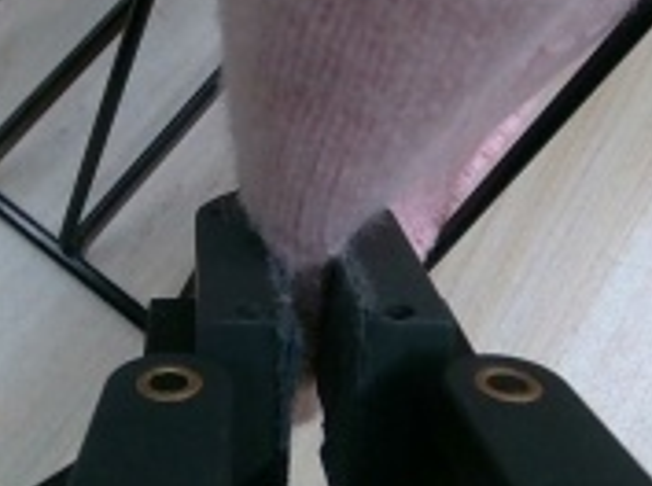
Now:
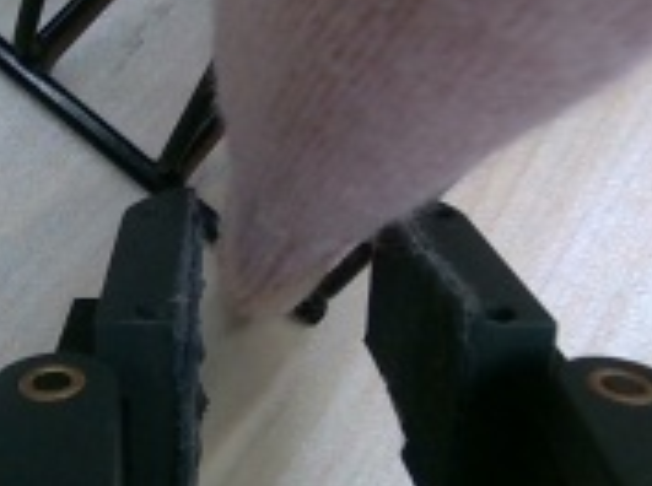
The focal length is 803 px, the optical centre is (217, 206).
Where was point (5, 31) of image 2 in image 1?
[52, 225]
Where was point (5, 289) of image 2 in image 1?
[55, 419]
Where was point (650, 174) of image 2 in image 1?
[535, 315]
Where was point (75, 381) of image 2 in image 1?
on the gripper
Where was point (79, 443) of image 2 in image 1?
on the gripper
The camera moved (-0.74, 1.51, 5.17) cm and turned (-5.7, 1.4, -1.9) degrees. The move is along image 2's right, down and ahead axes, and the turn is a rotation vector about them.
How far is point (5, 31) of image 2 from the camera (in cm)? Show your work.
Match in image 1: (52, 225)
Lens distortion: small
Without the rotation = (52, 225) rotated by (5.7, -1.4, 1.9) degrees = (32, 139)
Parallax in y = 139 − 31 = 108 px
Pixels from centre = 139 − 206 = -67 px
Depth = (focal length × move down − pixels from centre × move ahead) ÷ parallax = (803 × 1.51 − (-67) × 5.17) ÷ 108 = (1212.53 − (-346.39)) ÷ 108 = 1558.92 ÷ 108 = 14.4 cm
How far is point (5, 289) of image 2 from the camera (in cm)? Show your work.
Match in image 1: (55, 419)
Lens distortion: small
Without the rotation = (55, 419) rotated by (5.7, -1.4, 1.9) degrees = (32, 331)
Parallax in y = 331 − 289 = 42 px
Pixels from centre = 331 − 206 = 125 px
Depth = (focal length × move down − pixels from centre × move ahead) ÷ parallax = (803 × 1.51 − 125 × 5.17) ÷ 42 = (1212.53 − 646.25) ÷ 42 = 566.28 ÷ 42 = 13.5 cm
